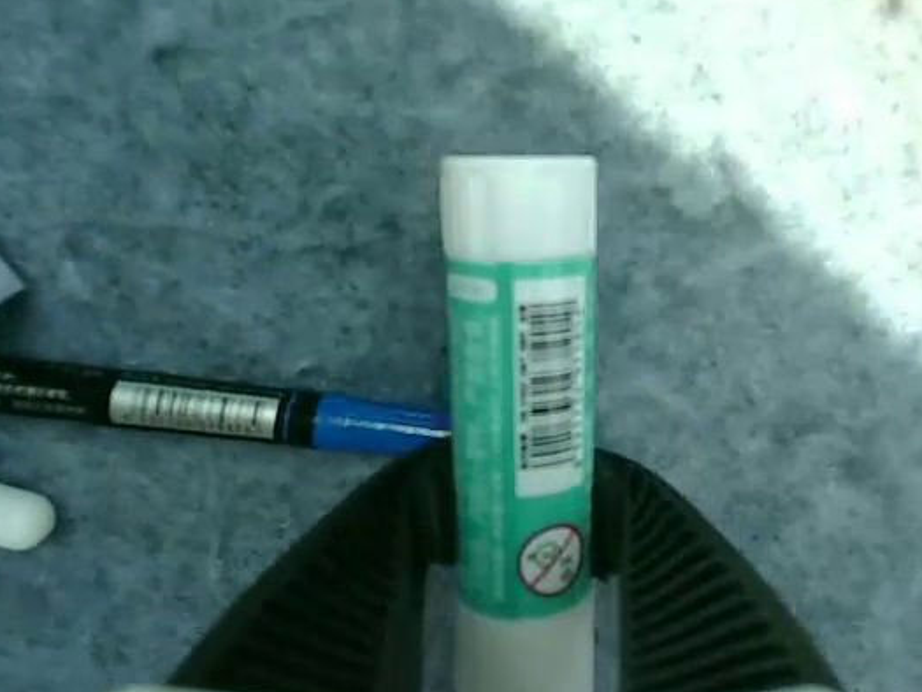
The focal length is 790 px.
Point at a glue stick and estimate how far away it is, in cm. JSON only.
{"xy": [517, 213], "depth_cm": 9.8}
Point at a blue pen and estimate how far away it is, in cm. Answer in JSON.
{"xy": [18, 387], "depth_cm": 13.4}
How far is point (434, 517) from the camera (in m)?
0.113
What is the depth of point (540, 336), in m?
0.103
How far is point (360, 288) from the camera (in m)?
0.135
